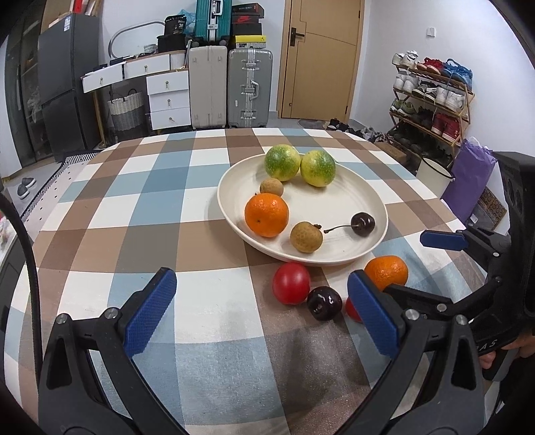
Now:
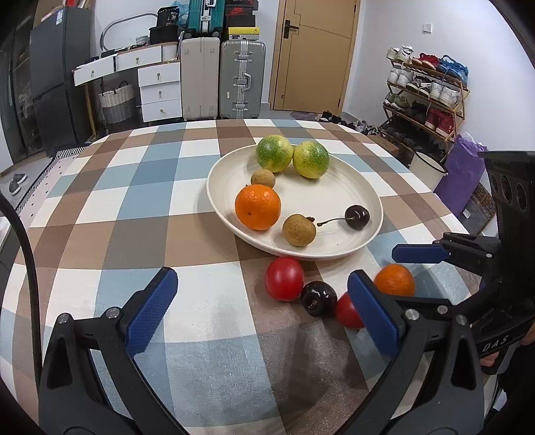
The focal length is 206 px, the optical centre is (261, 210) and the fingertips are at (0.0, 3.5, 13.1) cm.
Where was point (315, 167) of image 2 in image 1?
[321, 176]
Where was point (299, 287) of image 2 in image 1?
[305, 291]
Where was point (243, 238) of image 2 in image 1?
[252, 244]
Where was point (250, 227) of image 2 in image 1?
[259, 234]
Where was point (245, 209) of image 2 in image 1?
[254, 217]
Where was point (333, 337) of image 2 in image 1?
[338, 340]
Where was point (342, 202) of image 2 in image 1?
[348, 210]
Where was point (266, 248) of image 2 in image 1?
[274, 254]
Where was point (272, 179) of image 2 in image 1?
[280, 188]
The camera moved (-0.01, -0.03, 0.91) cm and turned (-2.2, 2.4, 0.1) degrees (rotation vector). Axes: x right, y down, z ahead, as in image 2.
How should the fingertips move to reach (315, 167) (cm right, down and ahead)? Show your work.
In image 1: (321, 176)
Lens distortion: small
Without the rotation = (321, 176) rotated by (2.2, -2.4, -0.1) degrees = (312, 168)
Disparity in x = 312 - 315 = -3 px, too small to triangulate
Estimated depth ≈ 29.7 cm
Right of the camera ≈ 8.0 cm
Down from the camera ≈ -6.3 cm
From the fingertips = (right, down, depth) - fingertips = (8.0, -6.3, 29.7) - (0.0, 3.5, 13.1) = (8.0, -9.8, 16.6) cm
Between the fingers? no
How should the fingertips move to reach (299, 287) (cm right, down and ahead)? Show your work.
In image 1: (305, 291)
Lens distortion: small
Without the rotation = (305, 291) rotated by (2.2, -2.4, -0.1) degrees = (296, 281)
Disparity in y = 281 - 287 = -6 px, too small to triangulate
Estimated depth ≈ 16.6 cm
Right of the camera ≈ 3.2 cm
Down from the camera ≈ 6.6 cm
From the fingertips = (right, down, depth) - fingertips = (3.2, 6.6, 16.6) - (0.0, 3.5, 13.1) = (3.2, 3.1, 3.5) cm
Between the fingers? no
